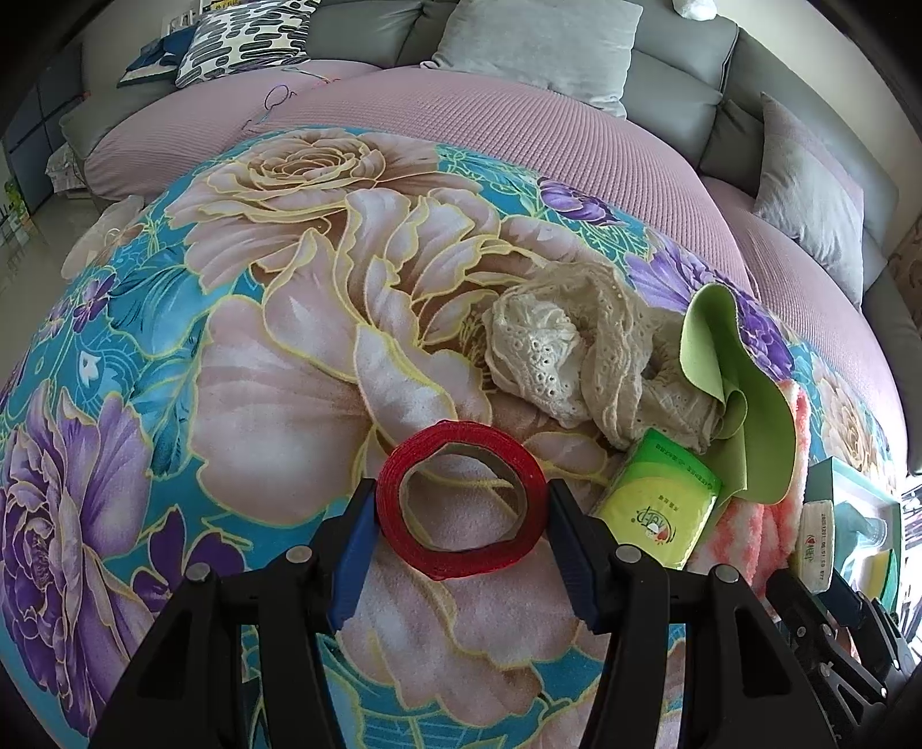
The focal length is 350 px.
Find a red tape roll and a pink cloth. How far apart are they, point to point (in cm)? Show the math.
Red tape roll: at (462, 438), depth ≈ 11.7 cm
Pink cloth: at (542, 131), depth ≈ 33.2 cm
Difference in the image plane ≈ 35.1 cm
Depth difference = 33.2 - 11.7 = 21.5 cm
Distance = √(difference in the image plane² + depth difference²) = √(35.1² + 21.5²) = 41.2 cm
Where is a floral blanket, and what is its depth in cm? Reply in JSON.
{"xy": [286, 316], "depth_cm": 15.1}
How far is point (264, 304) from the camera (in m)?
0.151
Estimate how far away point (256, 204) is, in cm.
18.5
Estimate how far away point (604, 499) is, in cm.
12.5
